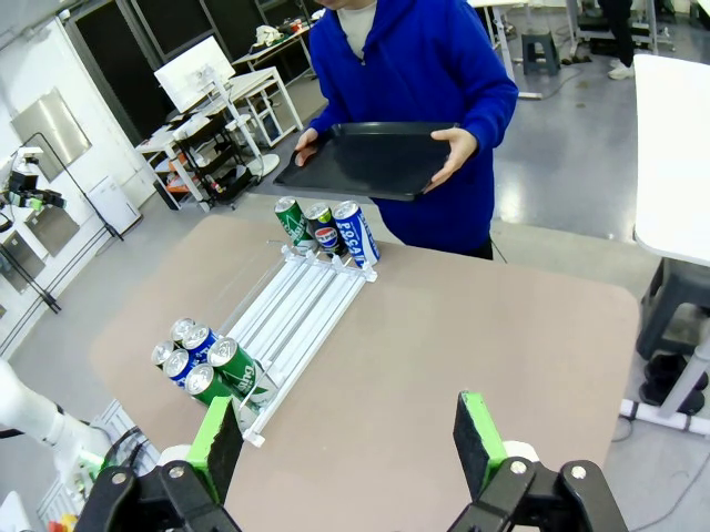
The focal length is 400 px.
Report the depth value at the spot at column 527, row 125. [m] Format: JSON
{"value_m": 2.64}
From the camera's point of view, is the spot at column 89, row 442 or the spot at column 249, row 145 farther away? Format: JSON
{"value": "spot at column 249, row 145"}
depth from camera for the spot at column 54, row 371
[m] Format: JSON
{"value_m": 2.59}
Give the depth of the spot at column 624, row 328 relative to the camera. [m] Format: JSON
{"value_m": 0.51}
